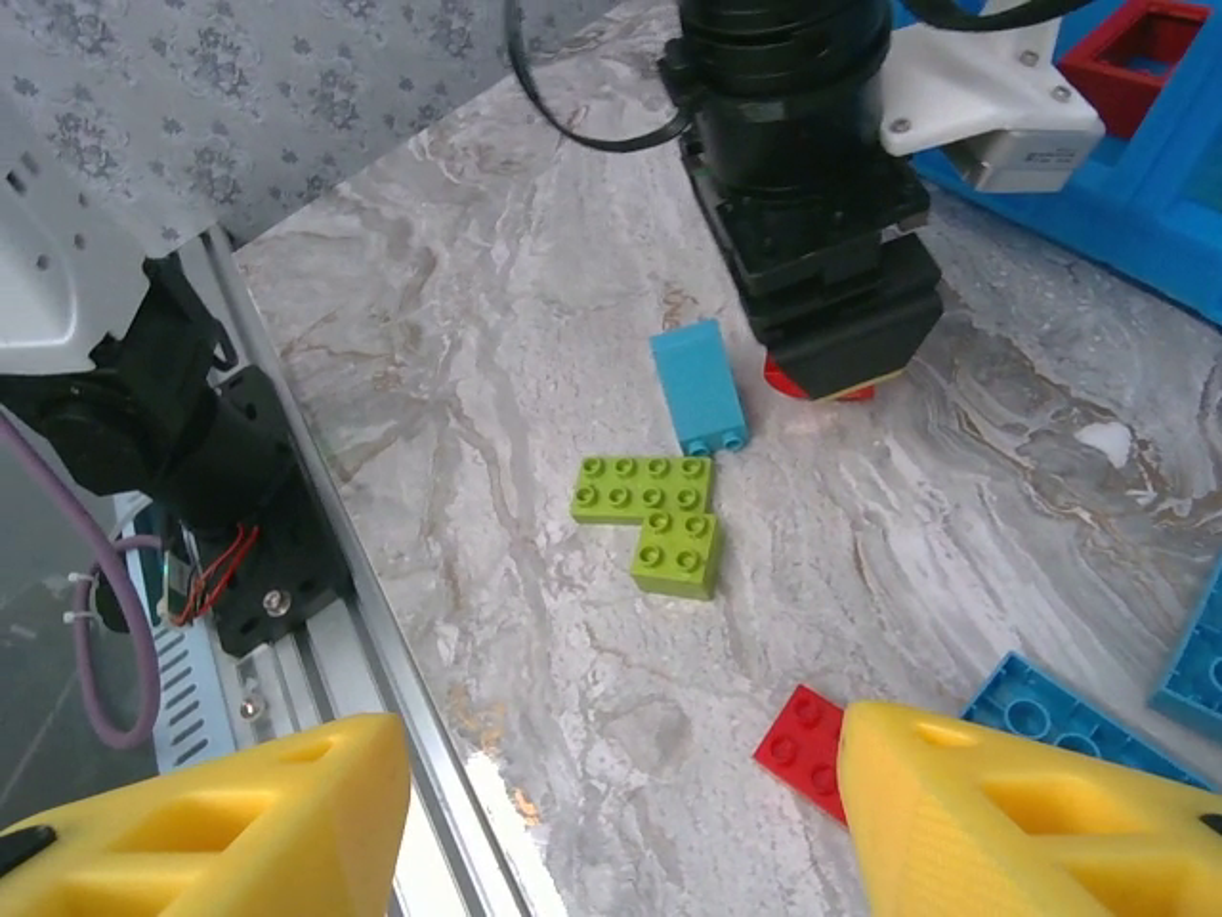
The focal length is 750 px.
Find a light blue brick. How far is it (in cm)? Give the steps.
Pixel: (697, 386)
Edge pixels: (682, 328), (718, 451)
Apparent size = sqrt((718 - 682)**2 + (451 - 328)**2) = 128 px
Real size ~ 5.9 cm
Distance = focal length * real size / apparent size = 750 * 5.9 / 128 = 34.6 cm
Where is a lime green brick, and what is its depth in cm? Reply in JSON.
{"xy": [655, 522], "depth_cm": 32.1}
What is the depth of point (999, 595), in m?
0.281
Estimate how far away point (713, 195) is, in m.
0.253
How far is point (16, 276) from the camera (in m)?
0.256
